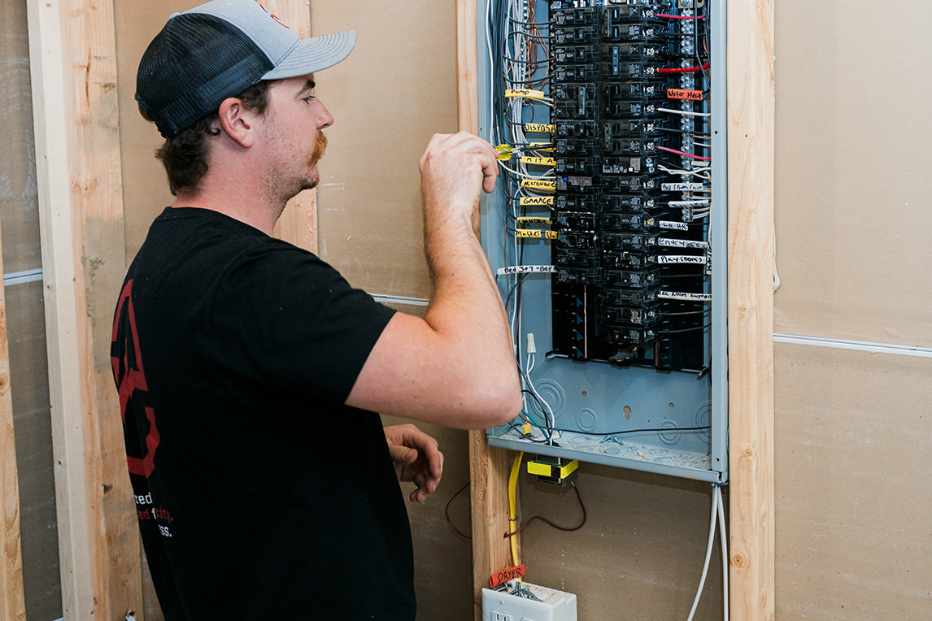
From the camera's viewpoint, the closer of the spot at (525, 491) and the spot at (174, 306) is the spot at (174, 306).
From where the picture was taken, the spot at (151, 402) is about 1.43 metres away.
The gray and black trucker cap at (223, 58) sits 1.52 metres from the camera.
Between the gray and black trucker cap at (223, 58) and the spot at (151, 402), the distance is 0.41 metres.
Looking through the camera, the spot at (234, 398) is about 1.39 metres away.
